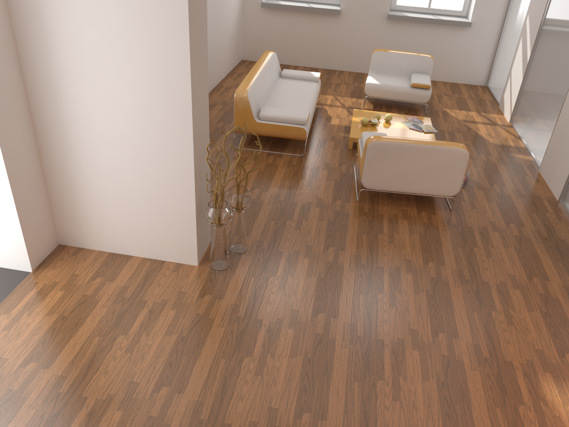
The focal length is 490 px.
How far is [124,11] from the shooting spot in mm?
2842

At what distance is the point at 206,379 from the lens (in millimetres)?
2832

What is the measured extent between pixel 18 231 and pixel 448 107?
6.02 meters

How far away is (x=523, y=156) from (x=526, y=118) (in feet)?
2.20

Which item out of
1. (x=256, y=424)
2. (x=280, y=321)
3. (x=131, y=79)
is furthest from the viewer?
(x=280, y=321)

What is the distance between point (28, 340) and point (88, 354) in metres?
0.40

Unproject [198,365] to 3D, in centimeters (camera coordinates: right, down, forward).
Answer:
(-51, 90, 291)

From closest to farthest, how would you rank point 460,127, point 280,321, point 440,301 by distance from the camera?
1. point 280,321
2. point 440,301
3. point 460,127

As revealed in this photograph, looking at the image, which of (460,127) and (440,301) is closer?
(440,301)

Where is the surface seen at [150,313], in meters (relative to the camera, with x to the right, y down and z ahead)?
(-0.89, 0.66, 3.26)

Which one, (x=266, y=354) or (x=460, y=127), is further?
(x=460, y=127)

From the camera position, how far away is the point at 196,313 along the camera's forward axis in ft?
10.8

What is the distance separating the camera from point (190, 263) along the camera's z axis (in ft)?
12.2

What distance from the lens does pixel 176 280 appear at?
3.56 meters

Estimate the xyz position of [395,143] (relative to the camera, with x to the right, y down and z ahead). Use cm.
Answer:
(98, -62, 433)

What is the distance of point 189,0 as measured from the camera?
9.08 ft

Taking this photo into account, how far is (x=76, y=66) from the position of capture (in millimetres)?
3065

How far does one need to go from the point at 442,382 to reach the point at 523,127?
4531mm

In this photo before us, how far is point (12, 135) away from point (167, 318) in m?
1.53

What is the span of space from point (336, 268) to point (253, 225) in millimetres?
862

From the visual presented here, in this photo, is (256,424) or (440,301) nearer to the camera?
(256,424)

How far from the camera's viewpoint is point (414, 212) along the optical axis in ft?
15.1

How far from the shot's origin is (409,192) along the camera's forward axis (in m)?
4.56
